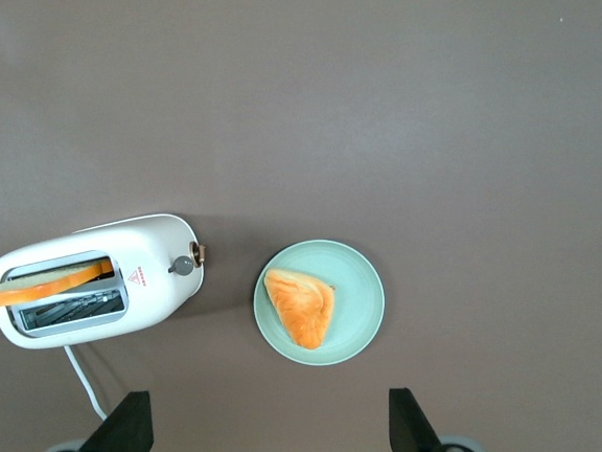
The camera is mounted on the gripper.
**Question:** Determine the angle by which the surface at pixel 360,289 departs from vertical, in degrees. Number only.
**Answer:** 81

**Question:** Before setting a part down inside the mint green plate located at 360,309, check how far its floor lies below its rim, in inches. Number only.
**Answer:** 0.4

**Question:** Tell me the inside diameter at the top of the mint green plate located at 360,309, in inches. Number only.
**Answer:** 7.2

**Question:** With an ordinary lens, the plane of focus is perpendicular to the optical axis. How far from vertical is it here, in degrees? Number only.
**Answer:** 84

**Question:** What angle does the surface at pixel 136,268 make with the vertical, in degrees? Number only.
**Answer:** 87

